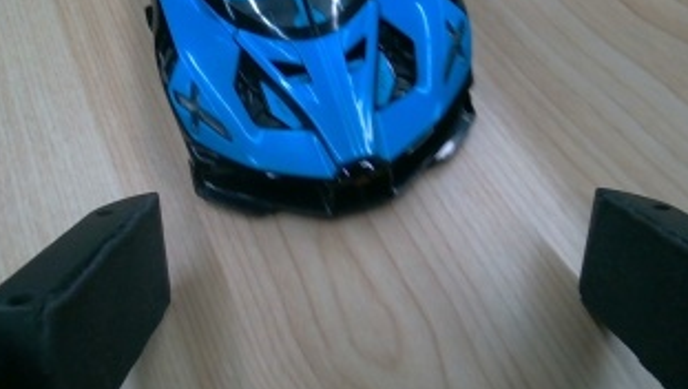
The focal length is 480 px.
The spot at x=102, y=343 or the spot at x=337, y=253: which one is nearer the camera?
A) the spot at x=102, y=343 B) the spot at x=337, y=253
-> A
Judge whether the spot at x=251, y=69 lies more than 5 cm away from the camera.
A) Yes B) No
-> A
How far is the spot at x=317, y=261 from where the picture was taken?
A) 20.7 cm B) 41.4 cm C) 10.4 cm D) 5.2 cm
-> C
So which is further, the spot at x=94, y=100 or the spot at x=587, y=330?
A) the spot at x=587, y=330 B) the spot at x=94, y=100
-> B
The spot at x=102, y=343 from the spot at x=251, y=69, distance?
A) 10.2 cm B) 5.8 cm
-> B
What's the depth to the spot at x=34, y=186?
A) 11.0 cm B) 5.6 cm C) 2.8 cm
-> A
